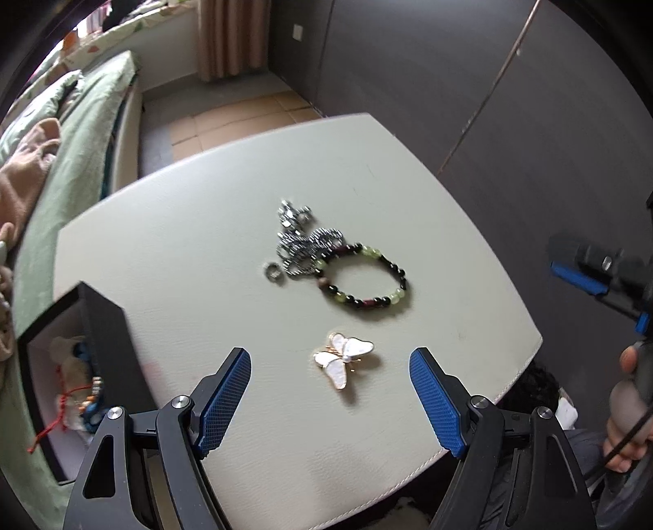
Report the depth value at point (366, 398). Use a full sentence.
Measured from the camera, point (366, 398) is 0.158 meters away.

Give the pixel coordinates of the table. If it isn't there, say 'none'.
(204, 245)

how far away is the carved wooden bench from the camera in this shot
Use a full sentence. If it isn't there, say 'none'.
none

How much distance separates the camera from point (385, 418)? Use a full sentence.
Measured from the camera, point (385, 418) is 0.153 meters away.

